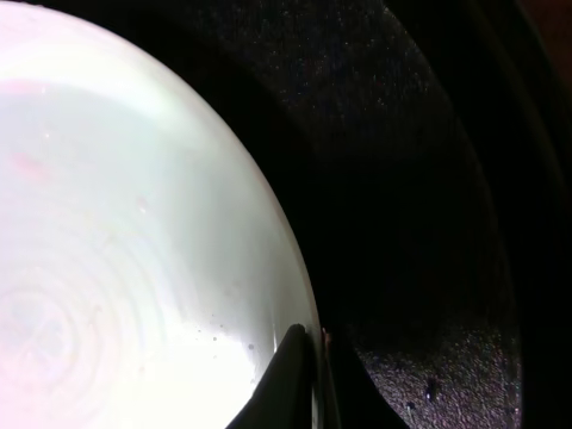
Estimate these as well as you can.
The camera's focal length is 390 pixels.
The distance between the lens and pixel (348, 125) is 10cm.
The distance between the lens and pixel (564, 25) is 9cm.
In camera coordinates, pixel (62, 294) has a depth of 12cm.
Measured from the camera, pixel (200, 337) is 12cm away.
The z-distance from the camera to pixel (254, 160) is 11cm.
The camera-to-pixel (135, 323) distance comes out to 12cm.
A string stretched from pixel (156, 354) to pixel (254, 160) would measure 7cm.
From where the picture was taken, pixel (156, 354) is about 12cm away.
